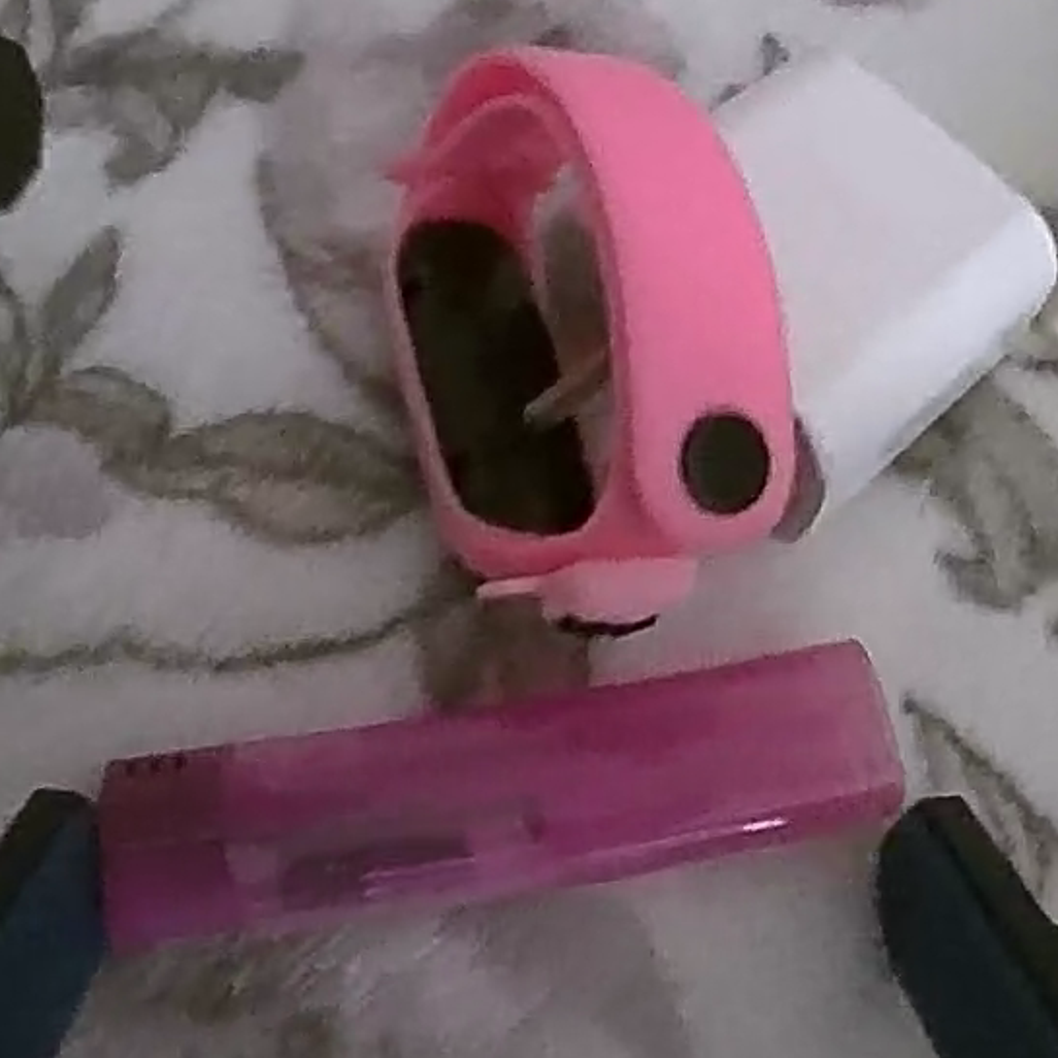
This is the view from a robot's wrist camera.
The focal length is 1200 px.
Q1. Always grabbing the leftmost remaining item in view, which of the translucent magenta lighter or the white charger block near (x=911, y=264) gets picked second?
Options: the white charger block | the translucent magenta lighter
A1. the white charger block

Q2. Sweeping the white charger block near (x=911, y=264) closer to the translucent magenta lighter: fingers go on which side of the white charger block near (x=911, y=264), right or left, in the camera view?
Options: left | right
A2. right

